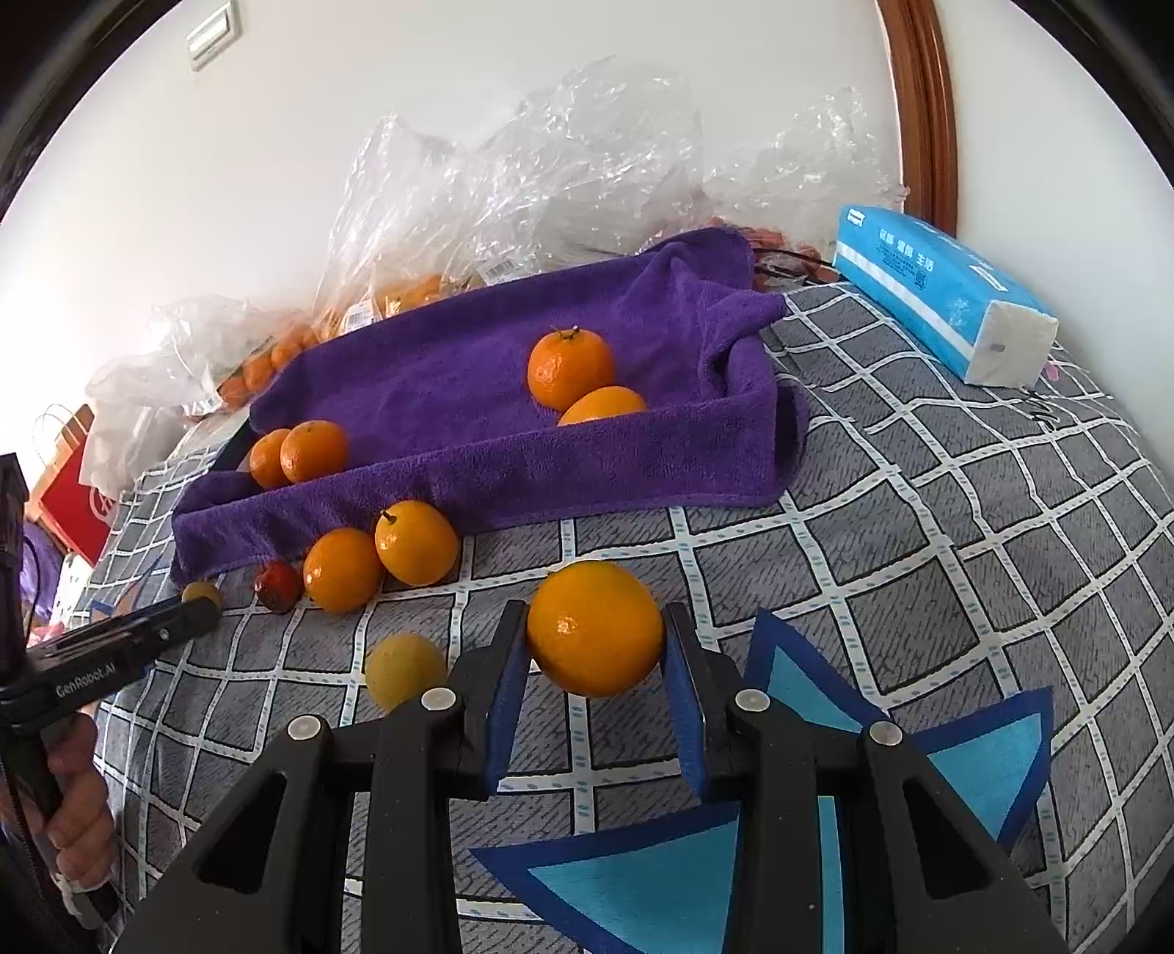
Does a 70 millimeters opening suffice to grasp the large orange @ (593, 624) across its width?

yep

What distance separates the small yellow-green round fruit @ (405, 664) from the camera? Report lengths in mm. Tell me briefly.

121 millimeters or so.

